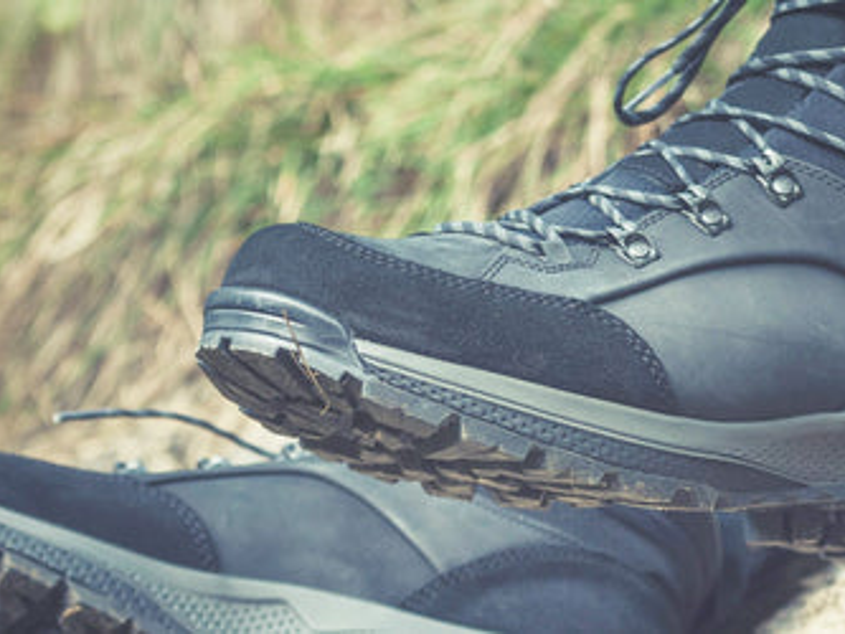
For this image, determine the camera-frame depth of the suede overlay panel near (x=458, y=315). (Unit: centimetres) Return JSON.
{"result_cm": 59.1}
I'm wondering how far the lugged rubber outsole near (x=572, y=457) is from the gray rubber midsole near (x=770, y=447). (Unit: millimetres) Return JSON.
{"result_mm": 74}
